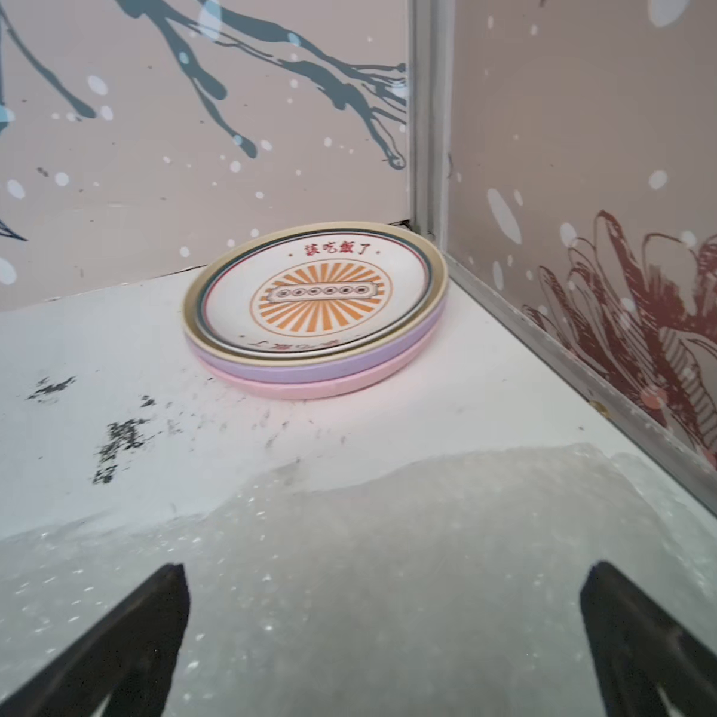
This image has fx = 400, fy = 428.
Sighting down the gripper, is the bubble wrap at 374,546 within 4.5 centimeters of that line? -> No.
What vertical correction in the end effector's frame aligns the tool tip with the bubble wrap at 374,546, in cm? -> 7.6 down
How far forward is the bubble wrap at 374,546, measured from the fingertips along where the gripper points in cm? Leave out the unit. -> 7.3
